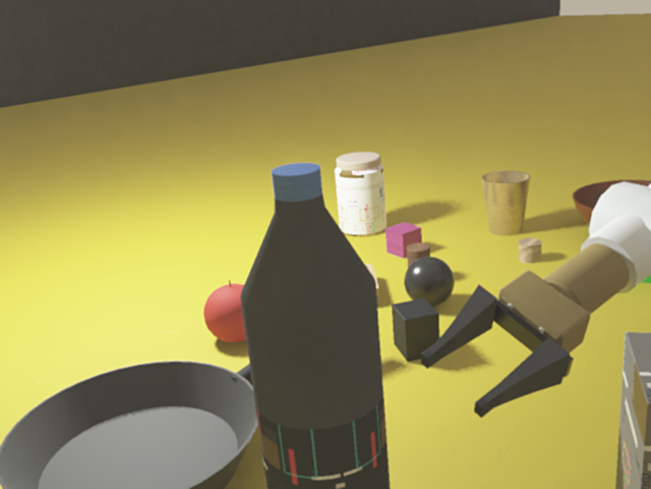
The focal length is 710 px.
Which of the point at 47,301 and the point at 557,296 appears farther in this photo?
the point at 47,301

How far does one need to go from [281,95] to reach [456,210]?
5.680 ft

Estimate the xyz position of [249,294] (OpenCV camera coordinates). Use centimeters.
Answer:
(-4.7, 3.1, 44.2)

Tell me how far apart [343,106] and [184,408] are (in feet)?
6.197

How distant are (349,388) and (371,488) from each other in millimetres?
82

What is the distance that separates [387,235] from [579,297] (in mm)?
543

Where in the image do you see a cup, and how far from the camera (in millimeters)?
[506,201], 1146 millimeters

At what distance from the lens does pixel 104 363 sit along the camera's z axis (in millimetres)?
882

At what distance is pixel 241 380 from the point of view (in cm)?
72.8

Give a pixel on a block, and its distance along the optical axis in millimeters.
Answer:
[414, 327], 808 millimeters

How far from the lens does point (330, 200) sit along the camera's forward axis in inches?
57.28

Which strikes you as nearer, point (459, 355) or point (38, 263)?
point (459, 355)

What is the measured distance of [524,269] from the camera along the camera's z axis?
1040 millimetres

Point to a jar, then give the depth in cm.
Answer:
(360,194), 120.0 cm

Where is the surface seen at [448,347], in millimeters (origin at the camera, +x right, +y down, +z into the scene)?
(103, 87, 603)

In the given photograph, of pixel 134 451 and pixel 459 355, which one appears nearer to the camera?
pixel 134 451

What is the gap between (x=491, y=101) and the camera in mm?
2357

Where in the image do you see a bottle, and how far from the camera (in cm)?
(314, 346), 42.7 cm

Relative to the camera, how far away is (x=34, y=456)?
68.1cm

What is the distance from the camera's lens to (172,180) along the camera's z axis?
5.651 ft

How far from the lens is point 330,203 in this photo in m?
1.435
